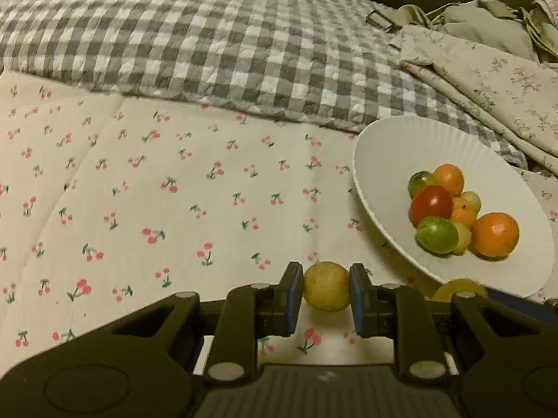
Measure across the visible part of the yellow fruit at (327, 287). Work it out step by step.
Physical size ≈ 2.5 cm
Edges: (327, 261), (327, 312)
Apparent size = 312 - 261 = 51 px
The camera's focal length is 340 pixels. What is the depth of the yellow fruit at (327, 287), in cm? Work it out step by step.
Distance from the camera = focal length * physical size / apparent size = 340 * 2.5 / 51 = 16.7 cm
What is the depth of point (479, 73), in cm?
49.4
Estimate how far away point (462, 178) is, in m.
0.312
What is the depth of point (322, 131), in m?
0.339
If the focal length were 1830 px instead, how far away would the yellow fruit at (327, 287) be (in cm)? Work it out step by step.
Distance from the camera = focal length * physical size / apparent size = 1830 * 2.5 / 51 = 89.7 cm
